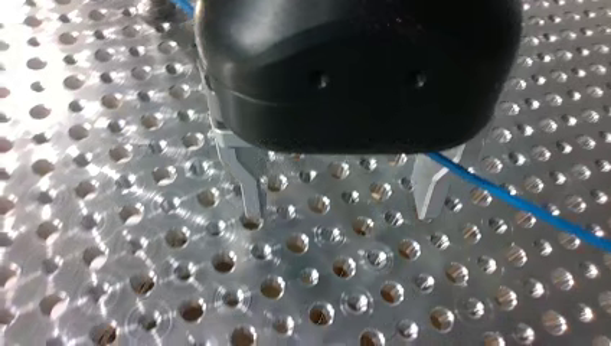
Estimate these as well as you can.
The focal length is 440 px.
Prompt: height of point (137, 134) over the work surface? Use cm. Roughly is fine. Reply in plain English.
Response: Its height is 0cm.

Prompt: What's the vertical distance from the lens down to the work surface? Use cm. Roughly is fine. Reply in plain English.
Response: The camera is at 16cm.

